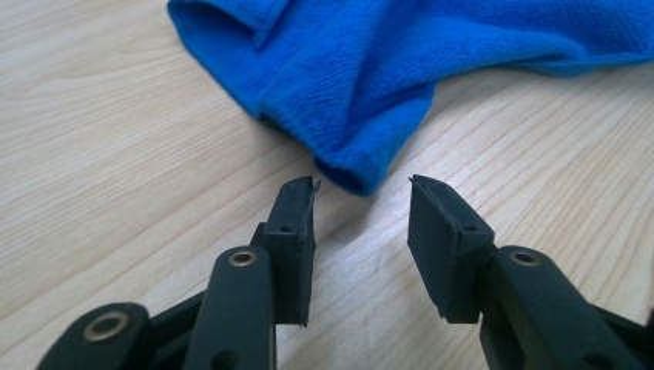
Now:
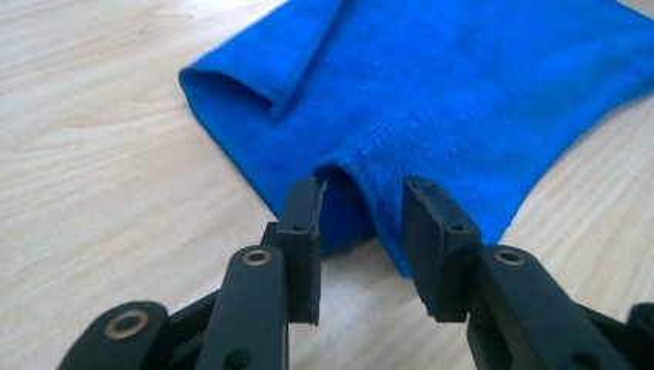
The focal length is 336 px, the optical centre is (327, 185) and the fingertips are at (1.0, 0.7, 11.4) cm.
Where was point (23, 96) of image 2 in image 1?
[21, 52]
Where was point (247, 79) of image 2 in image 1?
[230, 9]
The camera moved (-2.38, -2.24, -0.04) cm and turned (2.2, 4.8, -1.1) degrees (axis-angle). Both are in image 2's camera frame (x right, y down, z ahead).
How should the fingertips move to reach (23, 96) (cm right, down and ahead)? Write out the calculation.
In image 1: (21, 52)
Lens distortion: small
With the camera's turn undone = (21, 52) rotated by (-2.2, -4.8, 1.1) degrees = (-27, 50)
Disparity in x = -27 - 23 = -50 px
Pixels from centre = -27 - 327 = -354 px
Depth = (focal length · move right - pixels from centre · move ahead) / disparity = (336 · (-2.38) - (-354) · (-0.04)) / (-50) = (-799.68 - 14.16) / (-50) = -813.84 / (-50) = 16.3 cm
Right of the camera ≈ -14.9 cm
Down from the camera ≈ -4.4 cm
Offset = (right, down, depth) - fingertips = (-14.9, -4.4, 16.3) - (1.0, 0.7, 11.4) = (-15.9, -5.1, 4.9) cm
If I closed now, would that point be between the fingertips? no
